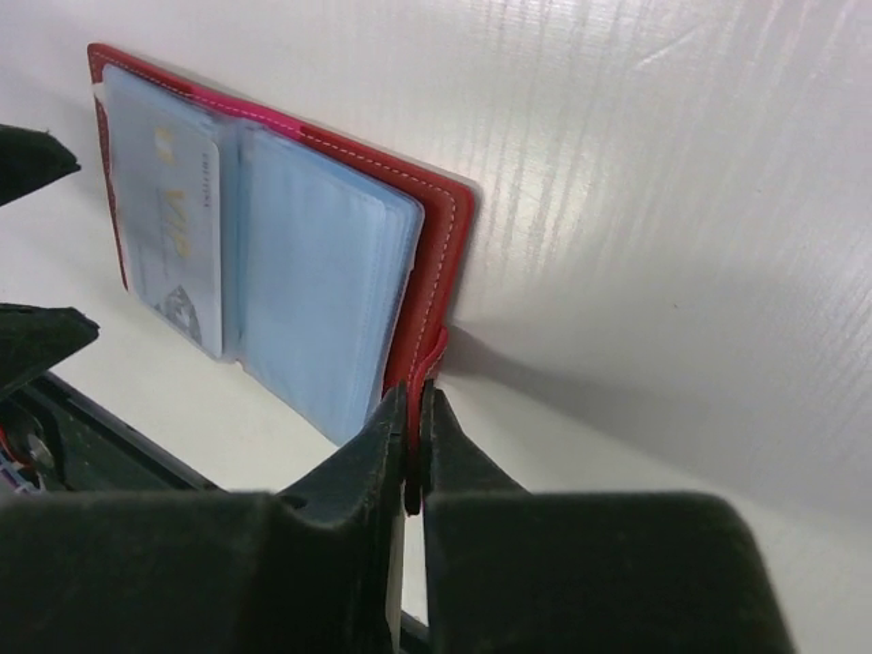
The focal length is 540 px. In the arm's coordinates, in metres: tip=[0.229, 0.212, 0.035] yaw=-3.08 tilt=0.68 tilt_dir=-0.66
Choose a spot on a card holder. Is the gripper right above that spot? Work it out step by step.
Card holder: at (337, 252)
Spot straight below the gripper: (453, 369)
Offset right in the image ≈ -0.033 m
Offset up in the image ≈ 0.035 m
Image right, in the arm's axes = (cos(yaw), sin(yaw)) = (cos(-3.08), sin(-3.08)) = (-0.998, -0.062)
Image up, in the arm's axes = (-sin(yaw), cos(yaw)) = (0.062, -0.998)
Move = offset right × image right + offset up × image up = -0.033 × (-0.998, -0.062) + 0.035 × (0.062, -0.998) = (0.035, -0.033) m
Goal = tip + move = (0.229, 0.212) + (0.035, -0.033) = (0.264, 0.179) m
Distance to move = √(0.035² + (-0.033)²) = 0.048 m
Lined up (within 0.02 m)? 0.048 ≥ 0.02, so no
